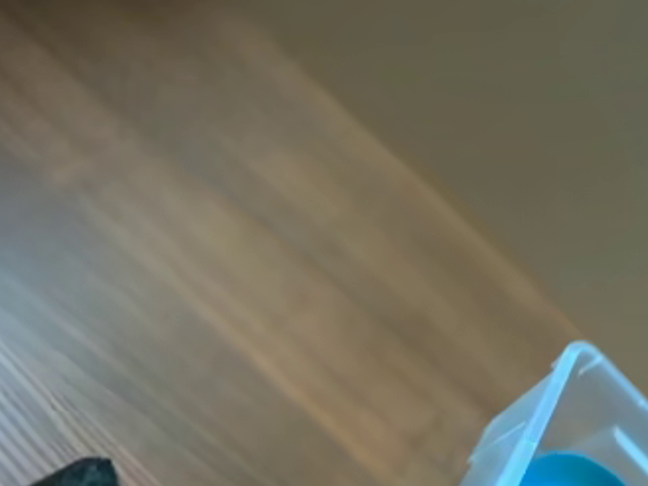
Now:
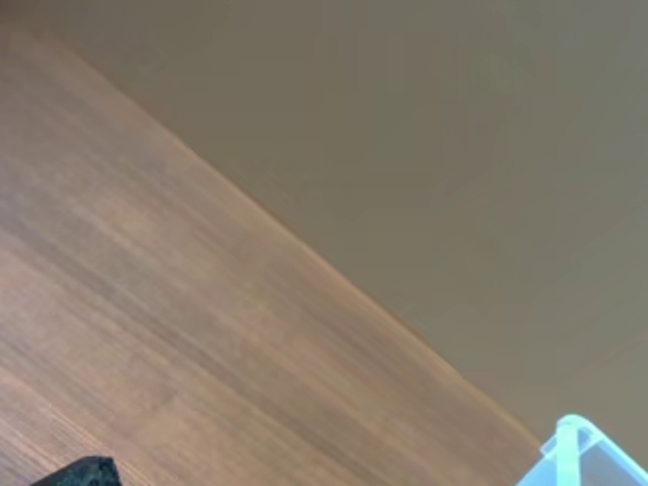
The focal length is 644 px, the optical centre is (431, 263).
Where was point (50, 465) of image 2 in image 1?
[238, 341]
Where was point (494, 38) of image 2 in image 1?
[573, 25]
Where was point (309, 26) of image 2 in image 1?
[424, 10]
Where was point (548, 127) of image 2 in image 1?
[615, 101]
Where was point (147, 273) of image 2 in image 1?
[298, 213]
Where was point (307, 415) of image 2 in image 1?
[399, 319]
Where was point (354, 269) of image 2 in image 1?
[456, 201]
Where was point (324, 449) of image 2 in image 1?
[409, 343]
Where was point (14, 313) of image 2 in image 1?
[218, 246]
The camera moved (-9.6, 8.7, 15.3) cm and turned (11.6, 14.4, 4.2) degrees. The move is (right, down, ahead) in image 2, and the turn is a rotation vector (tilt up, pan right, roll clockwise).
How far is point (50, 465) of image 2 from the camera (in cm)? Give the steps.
Match in image 1: (238, 341)
Lens distortion: small
Without the rotation = (238, 341) rotated by (-11.6, -14.4, -4.2) degrees = (39, 521)
Parallax in y = 521 - 465 = 56 px
Pixels from centre = 521 - 263 = 258 px
Depth = (focal length · move down - pixels from centre · move ahead) / parallax = (644 · 8.7 - 258 · 15.3) / 56 = (5602.8 - 3947.4) / 56 = 1655.4 / 56 = 29.6 cm
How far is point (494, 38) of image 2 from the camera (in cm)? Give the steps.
Match in image 1: (573, 25)
Lens distortion: small
Without the rotation = (573, 25) rotated by (-11.6, -14.4, -4.2) degrees = (394, 165)
Parallax in y = 165 - 38 = 127 px
Pixels from centre = 165 - 263 = -98 px
Depth = (focal length · move down - pixels from centre · move ahead) / parallax = (644 · 8.7 - (-98) · 15.3) / 127 = (5602.8 - (-1499.4)) / 127 = 7102.2 / 127 = 55.9 cm
